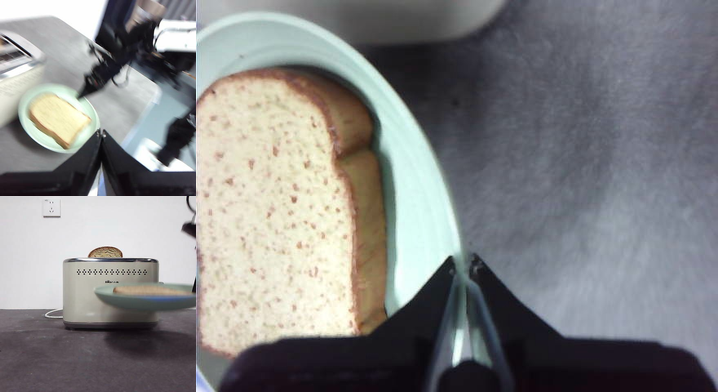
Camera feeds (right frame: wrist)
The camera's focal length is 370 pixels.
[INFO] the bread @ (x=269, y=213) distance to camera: 17 cm
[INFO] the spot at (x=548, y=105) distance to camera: 21 cm
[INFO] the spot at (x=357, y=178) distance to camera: 16 cm
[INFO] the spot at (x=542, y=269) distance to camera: 22 cm
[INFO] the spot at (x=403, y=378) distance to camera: 5 cm
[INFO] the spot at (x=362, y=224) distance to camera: 16 cm
